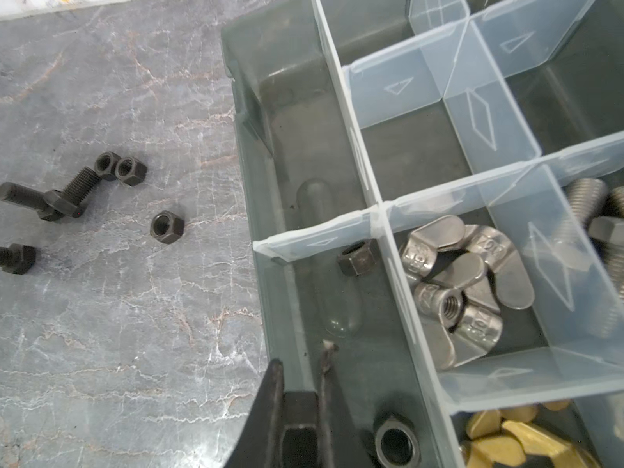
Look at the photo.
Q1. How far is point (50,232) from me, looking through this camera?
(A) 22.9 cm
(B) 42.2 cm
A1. A

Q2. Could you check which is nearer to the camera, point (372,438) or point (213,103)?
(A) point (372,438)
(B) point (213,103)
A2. A

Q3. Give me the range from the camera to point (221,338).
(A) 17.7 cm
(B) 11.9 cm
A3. A

